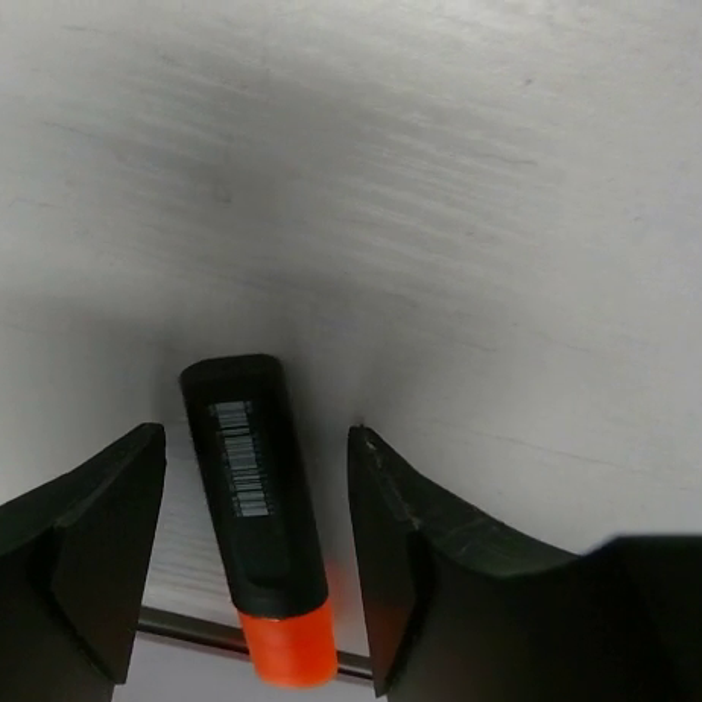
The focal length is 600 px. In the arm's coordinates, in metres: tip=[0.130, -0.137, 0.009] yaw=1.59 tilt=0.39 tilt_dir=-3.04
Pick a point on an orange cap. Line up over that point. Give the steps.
Orange cap: pixel (290, 649)
Where the gripper would land: (252, 437)
Offset right in the image ≈ 0.010 m
Offset up in the image ≈ -0.060 m
Image right, in the arm's axes = (cos(yaw), sin(yaw)) = (cos(1.59), sin(1.59)) = (-0.019, 1.000)
Image up, in the arm's axes = (-sin(yaw), cos(yaw)) = (-1.000, -0.019)
Move = offset right × image right + offset up × image up = 0.010 × (-0.019, 1.000) + (-0.060) × (-1.000, -0.019) = (0.060, 0.011) m
Target = tip + move = (0.130, -0.137) + (0.060, 0.011) = (0.190, -0.126) m
Distance to move = √(0.060² + 0.011²) = 0.061 m
Lined up before moving (within 0.02 m)? 0.061 ≥ 0.02, so no
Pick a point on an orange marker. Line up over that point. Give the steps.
Orange marker: pixel (236, 398)
Where the gripper would land: (252, 437)
Offset right in the image ≈ -0.003 m
Offset up in the image ≈ 0.016 m
Image right, in the arm's axes = (cos(yaw), sin(yaw)) = (cos(1.59), sin(1.59)) = (-0.019, 1.000)
Image up, in the arm's axes = (-sin(yaw), cos(yaw)) = (-1.000, -0.019)
Move = offset right × image right + offset up × image up = -0.003 × (-0.019, 1.000) + 0.016 × (-1.000, -0.019) = (-0.016, -0.003) m
Target = tip + move = (0.130, -0.137) + (-0.016, -0.003) = (0.114, -0.140) m
Distance to move = √((-0.016)² + (-0.003)²) = 0.016 m
Lined up before moving (within 0.02 m)? 0.016 < 0.02, so yes
